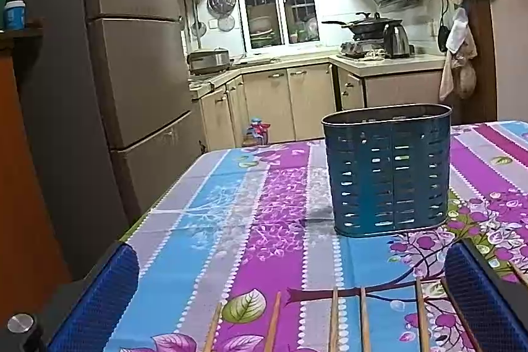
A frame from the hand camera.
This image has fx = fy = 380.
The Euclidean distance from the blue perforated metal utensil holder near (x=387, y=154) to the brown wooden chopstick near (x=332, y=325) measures 20 centimetres.
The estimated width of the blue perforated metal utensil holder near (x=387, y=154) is 14 centimetres.
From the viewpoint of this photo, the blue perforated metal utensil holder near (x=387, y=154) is 42 centimetres away.
